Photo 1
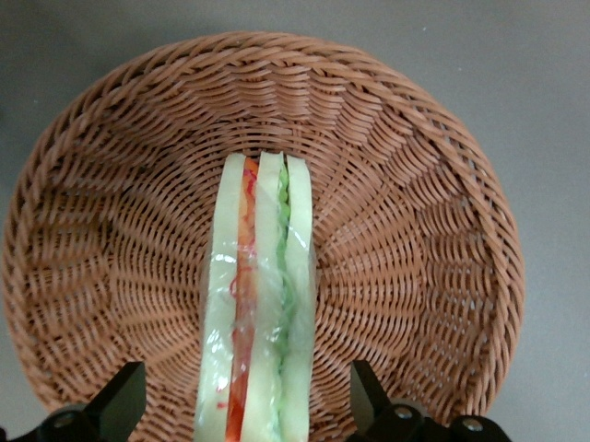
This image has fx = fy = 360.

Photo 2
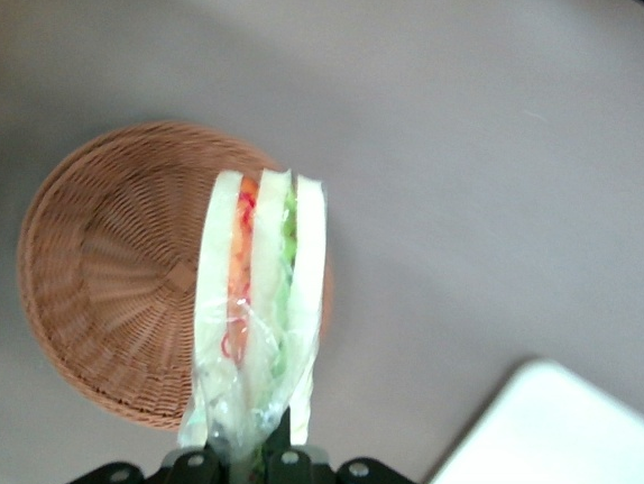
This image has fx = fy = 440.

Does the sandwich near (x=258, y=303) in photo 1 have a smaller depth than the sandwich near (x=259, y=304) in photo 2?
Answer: nope
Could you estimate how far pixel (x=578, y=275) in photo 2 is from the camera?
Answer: 0.446 m
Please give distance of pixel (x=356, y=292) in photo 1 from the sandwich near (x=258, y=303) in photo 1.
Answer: 0.091 m
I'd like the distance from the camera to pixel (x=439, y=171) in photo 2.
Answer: 0.433 m
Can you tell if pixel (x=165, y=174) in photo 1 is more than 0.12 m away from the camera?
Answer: yep
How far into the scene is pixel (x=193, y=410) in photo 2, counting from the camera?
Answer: 0.138 m
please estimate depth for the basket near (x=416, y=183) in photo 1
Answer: 0.214 m
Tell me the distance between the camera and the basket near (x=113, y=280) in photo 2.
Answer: 0.432 m
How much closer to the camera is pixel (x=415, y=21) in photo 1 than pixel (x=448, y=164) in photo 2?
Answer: 0.208 m
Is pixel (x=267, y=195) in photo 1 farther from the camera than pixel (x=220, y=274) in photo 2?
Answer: yep
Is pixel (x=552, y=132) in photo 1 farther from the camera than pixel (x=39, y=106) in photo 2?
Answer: nope
